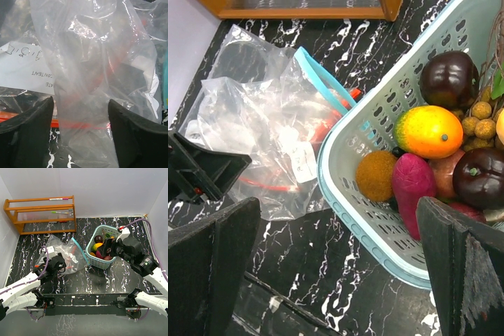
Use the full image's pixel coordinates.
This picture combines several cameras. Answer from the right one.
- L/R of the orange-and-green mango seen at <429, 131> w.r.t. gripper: right
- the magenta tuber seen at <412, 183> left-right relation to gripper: right
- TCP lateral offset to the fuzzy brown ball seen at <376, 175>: right 0.04 m
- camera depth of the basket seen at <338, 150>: 0.30 m
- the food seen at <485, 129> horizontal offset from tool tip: right 0.15 m
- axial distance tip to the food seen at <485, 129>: 0.13 m
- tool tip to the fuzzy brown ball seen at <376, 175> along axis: 0.11 m
